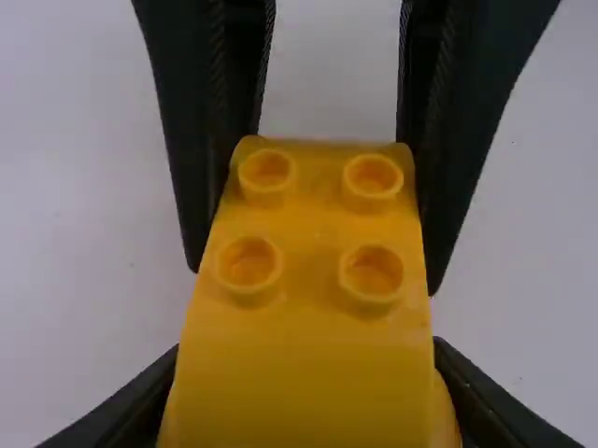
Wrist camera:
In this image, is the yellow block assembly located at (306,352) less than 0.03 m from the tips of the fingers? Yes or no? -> no
